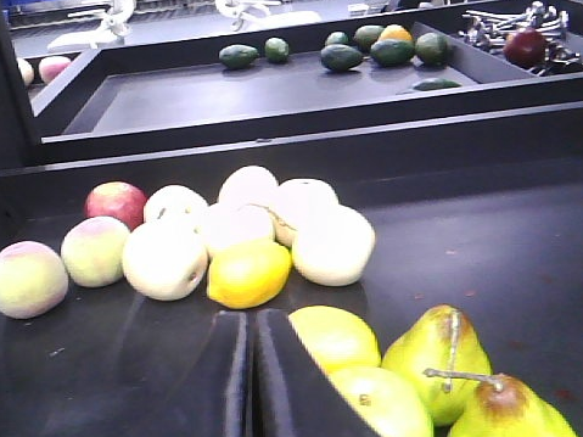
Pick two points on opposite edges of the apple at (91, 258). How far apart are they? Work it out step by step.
Actual span ≈ 8.1 cm
Edges: (87, 287), (99, 216)
Apparent span = √((99 - 87)² + (287 - 216)²) = 72 px
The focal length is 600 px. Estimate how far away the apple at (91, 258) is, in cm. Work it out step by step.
Distance = focal length × actual span / apparent span = 600 × 8.1 / 72 = 67.5 cm
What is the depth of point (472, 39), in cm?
136.6
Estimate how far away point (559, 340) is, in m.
0.504
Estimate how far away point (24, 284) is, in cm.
60.4
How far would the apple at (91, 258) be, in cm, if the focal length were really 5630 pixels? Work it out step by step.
Distance = focal length × actual span / apparent span = 5630 × 8.1 / 72 = 633.4 cm
